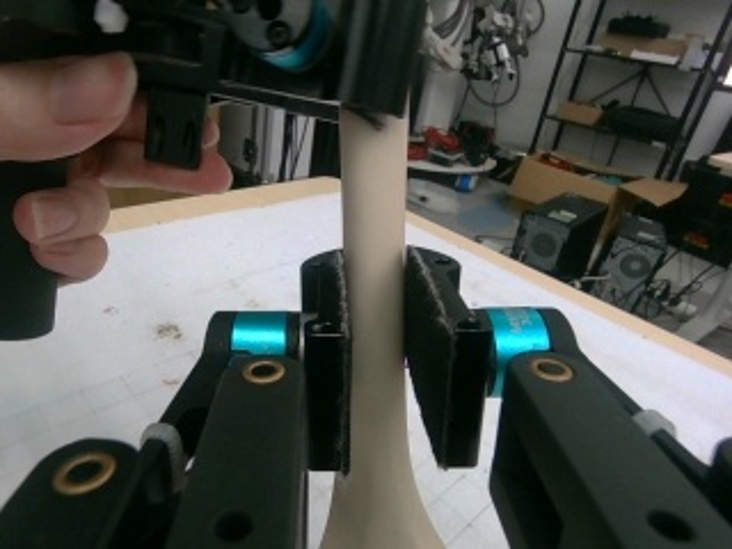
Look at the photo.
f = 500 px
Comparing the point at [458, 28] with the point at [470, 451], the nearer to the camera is the point at [470, 451].
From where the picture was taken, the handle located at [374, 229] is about 0.1 metres away.
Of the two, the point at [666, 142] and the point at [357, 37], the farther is the point at [666, 142].
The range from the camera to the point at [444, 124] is 3.2 metres.
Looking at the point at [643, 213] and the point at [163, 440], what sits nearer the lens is the point at [163, 440].
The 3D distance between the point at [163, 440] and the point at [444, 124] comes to 3.3 metres.
